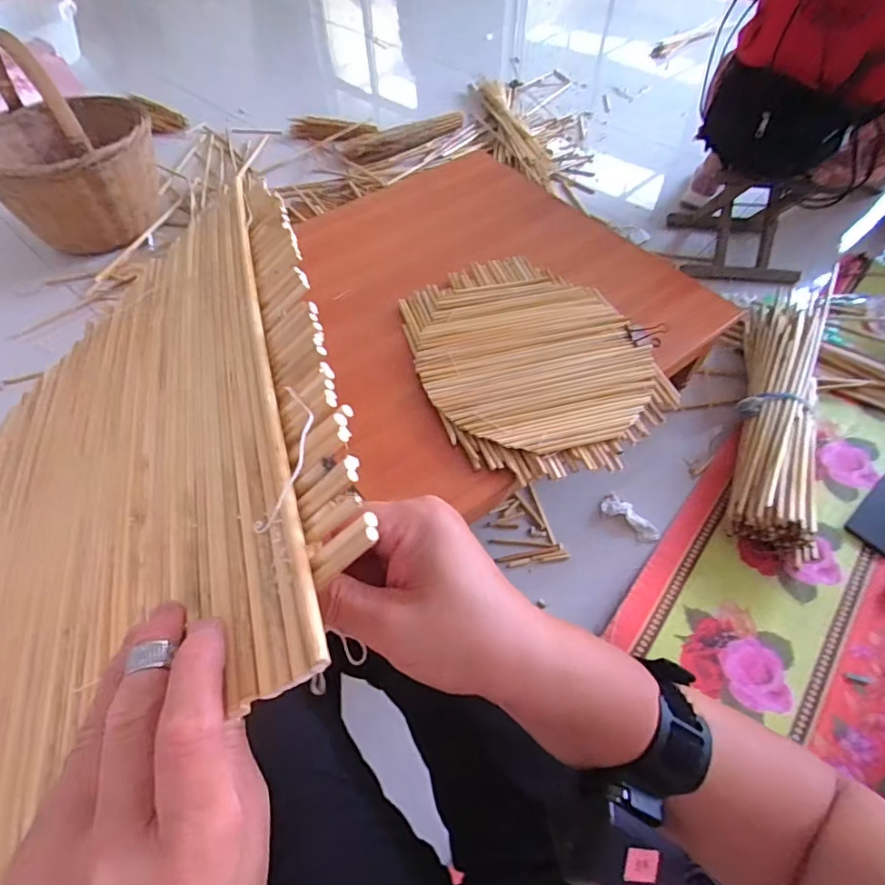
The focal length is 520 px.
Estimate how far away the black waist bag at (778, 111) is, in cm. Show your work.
Edge pixels: (722, 68), (859, 126)
Actual size ~ 27.9 cm
Apparent size = sqrt((859 - 722)**2 + (126 - 68)**2) = 149 px
Distance from the camera = focal length * actual size / apparent size = 520 * 27.9 / 149 = 97.4 cm
